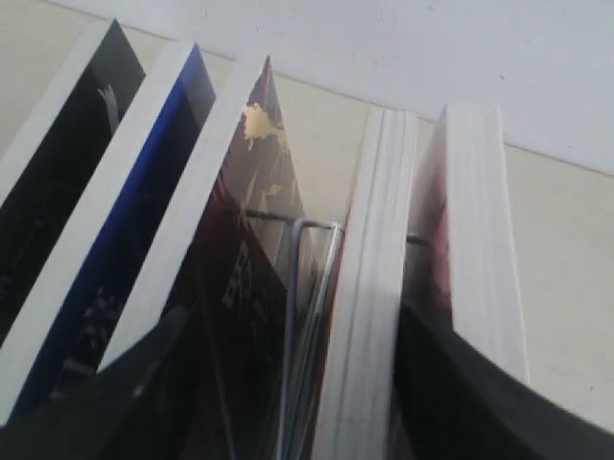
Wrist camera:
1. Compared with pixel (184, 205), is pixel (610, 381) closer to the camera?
No.
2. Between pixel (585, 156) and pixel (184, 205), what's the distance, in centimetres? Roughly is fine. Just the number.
35
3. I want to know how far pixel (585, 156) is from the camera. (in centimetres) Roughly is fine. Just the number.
38
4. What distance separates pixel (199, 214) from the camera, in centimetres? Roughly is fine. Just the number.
14
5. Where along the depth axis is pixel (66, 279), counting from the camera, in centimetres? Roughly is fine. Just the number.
13
